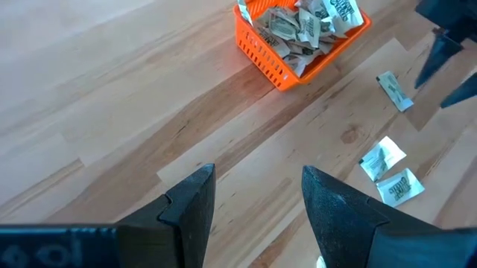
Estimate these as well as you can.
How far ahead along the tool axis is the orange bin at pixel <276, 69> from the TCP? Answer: Roughly 189 millimetres.
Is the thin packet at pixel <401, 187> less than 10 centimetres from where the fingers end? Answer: No.
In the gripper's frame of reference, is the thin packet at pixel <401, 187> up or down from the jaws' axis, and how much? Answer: Down by 114 millimetres.
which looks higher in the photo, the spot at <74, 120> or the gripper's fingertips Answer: The spot at <74, 120>.
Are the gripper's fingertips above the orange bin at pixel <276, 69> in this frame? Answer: No.
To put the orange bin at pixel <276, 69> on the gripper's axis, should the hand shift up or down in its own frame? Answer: Up.
